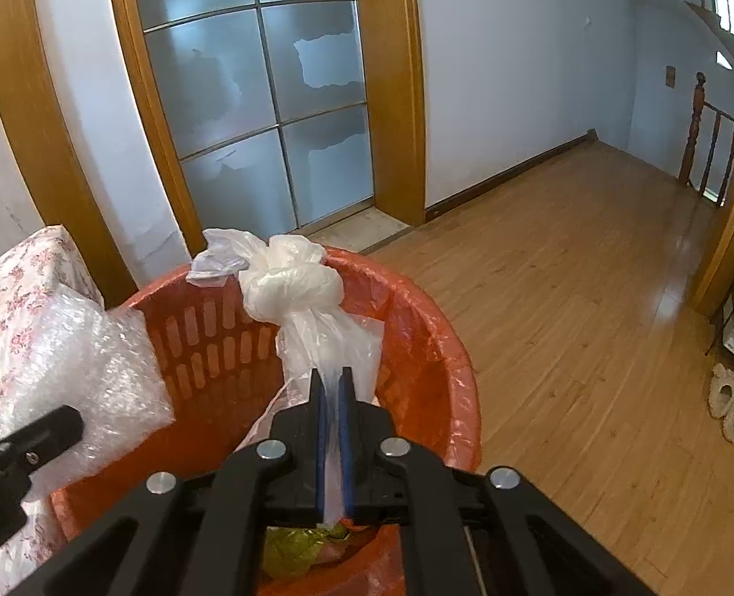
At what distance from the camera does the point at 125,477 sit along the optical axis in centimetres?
19.7

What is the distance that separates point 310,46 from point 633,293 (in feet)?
5.64

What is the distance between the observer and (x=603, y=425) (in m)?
0.86

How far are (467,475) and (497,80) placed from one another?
6.477 ft

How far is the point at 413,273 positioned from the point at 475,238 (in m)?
0.41

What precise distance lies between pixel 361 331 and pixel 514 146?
220.7 cm

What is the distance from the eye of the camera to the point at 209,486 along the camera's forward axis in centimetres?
6.9

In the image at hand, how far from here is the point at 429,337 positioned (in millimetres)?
211

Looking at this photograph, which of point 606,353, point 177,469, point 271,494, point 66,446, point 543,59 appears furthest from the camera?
point 543,59

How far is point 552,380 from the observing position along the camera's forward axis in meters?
1.00

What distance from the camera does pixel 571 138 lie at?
2.46m

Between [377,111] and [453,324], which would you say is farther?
[377,111]

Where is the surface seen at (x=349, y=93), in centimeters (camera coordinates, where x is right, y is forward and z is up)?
(-5.9, 137.0, 89.8)

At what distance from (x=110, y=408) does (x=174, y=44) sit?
1251 millimetres

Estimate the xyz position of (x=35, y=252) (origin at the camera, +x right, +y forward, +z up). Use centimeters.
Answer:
(-44.8, 32.1, 6.2)

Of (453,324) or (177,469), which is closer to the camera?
(177,469)

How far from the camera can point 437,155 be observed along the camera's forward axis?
4.985 ft

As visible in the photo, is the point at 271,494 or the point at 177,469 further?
the point at 177,469

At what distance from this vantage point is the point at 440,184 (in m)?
1.64

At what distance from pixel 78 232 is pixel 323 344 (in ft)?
3.17

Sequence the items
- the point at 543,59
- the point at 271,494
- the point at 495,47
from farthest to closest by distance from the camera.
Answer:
the point at 543,59 → the point at 495,47 → the point at 271,494

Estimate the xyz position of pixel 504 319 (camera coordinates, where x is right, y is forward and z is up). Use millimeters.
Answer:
(499, 1212, -76)

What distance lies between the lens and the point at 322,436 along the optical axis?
0.287ft
